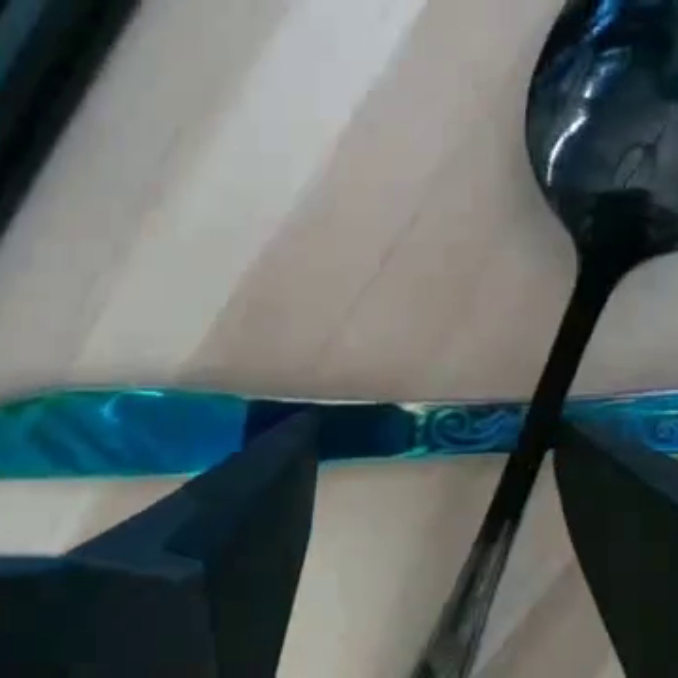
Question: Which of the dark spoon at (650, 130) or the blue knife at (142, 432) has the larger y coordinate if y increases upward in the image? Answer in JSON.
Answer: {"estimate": "the dark spoon"}

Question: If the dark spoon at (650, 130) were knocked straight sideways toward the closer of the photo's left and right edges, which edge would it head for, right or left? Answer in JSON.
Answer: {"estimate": "right"}

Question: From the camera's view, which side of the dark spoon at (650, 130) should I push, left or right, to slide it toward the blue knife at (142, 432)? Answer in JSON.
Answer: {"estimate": "right"}

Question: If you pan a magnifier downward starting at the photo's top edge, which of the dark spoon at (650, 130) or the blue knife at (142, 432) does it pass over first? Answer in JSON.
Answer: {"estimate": "the dark spoon"}

